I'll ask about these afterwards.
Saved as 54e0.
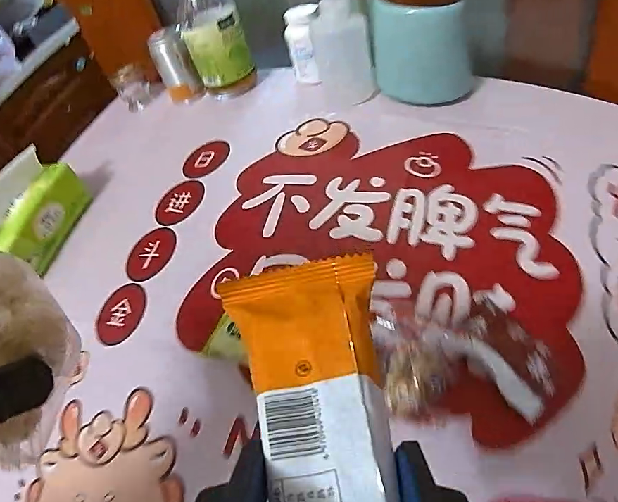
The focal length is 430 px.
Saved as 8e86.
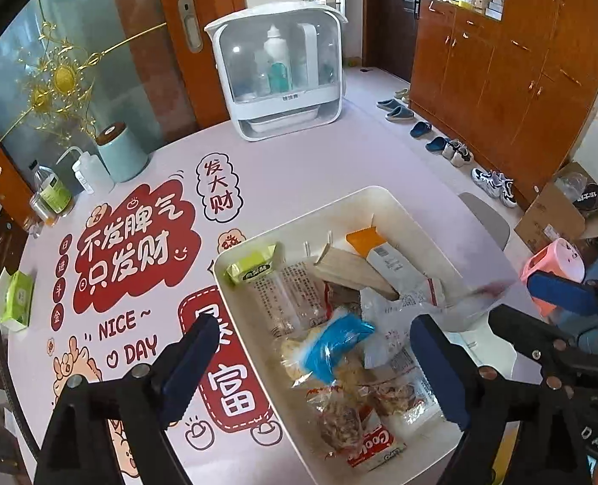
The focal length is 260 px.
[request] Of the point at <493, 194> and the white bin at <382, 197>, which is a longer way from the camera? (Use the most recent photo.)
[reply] the point at <493, 194>
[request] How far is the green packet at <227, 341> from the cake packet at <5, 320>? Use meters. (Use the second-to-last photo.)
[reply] 0.21 m
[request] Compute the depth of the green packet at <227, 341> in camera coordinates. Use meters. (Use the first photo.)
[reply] 0.32 m
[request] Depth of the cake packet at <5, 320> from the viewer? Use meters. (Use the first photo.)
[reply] 0.12 m
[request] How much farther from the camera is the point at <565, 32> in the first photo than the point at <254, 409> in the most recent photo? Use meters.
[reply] 0.15 m
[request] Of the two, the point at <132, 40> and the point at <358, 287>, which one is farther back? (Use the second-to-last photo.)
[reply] the point at <132, 40>
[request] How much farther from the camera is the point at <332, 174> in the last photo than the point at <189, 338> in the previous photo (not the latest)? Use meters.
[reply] 0.15 m
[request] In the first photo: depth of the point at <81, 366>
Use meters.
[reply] 0.34 m
